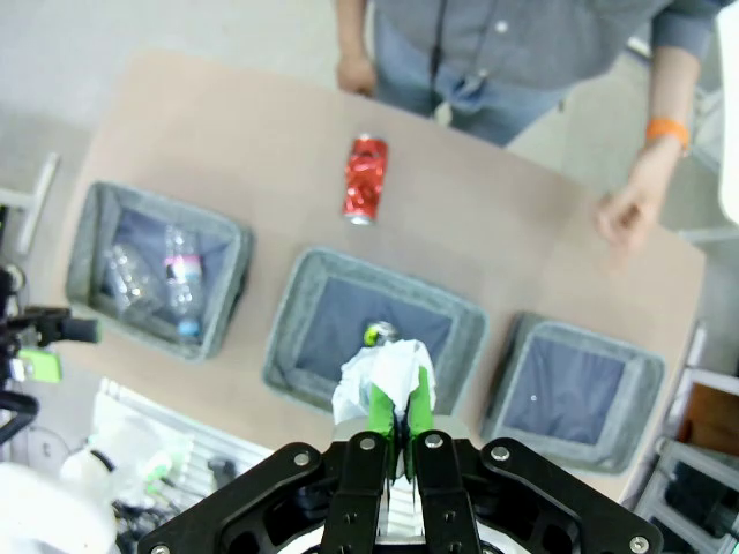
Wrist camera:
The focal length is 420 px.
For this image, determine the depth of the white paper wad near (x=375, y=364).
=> Estimated at 149 mm.
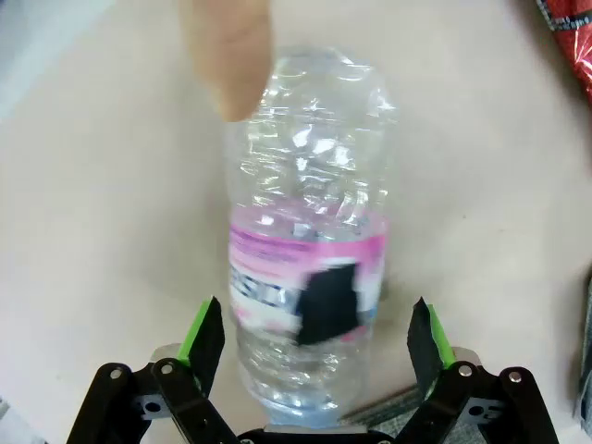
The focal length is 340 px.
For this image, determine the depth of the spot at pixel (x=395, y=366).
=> Estimated at 169 mm.
